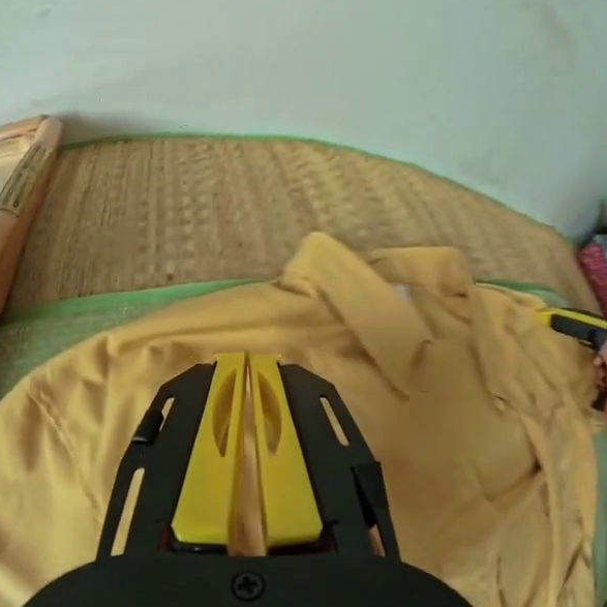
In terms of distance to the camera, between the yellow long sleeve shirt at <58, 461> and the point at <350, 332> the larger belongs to the point at <350, 332>.
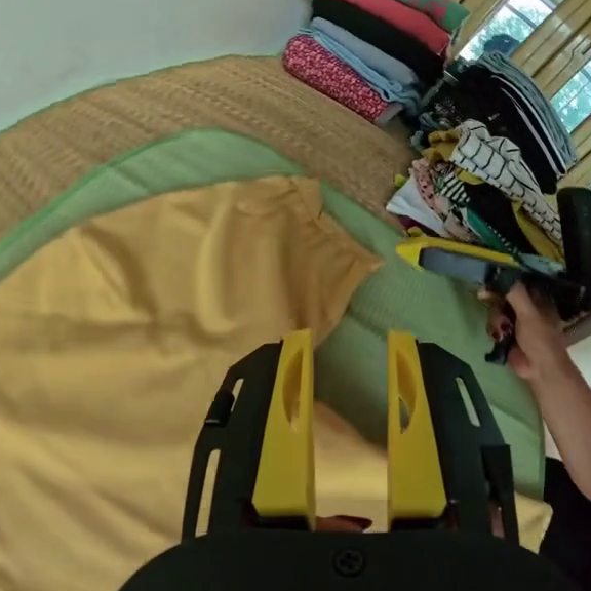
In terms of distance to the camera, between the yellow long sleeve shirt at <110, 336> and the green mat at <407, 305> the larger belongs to the green mat.
